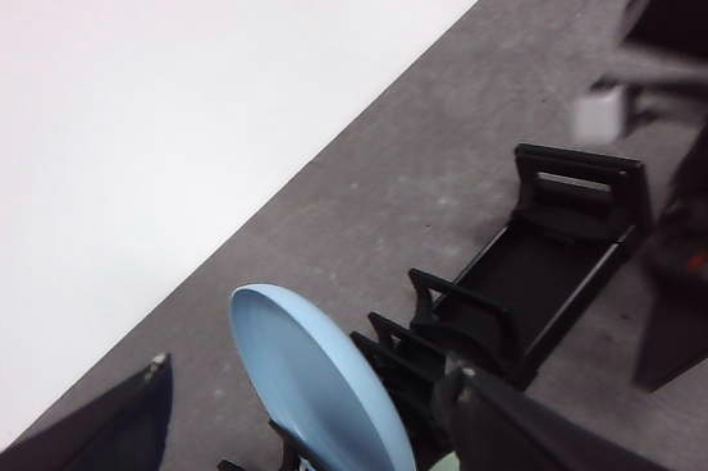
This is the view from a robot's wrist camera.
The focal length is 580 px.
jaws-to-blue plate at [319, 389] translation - right: 0.9 cm / down: 18.6 cm / forward: 27.6 cm
